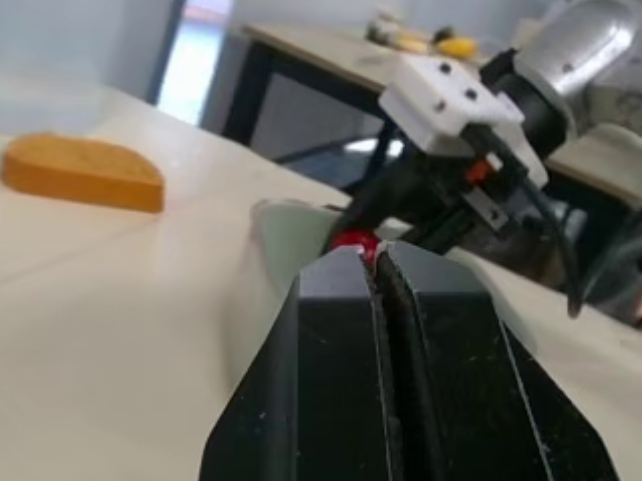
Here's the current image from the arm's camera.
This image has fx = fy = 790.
Question: What's the range from the camera to the spot at pixel x=423, y=107?
Answer: 34.6 centimetres.

Question: Work out how far the spot at pixel x=202, y=145 is from the camera's viewpoint.
Answer: 75.4 centimetres.

Question: I'd like the distance from the camera to the spot at pixel x=395, y=176.
Answer: 39.5 centimetres.

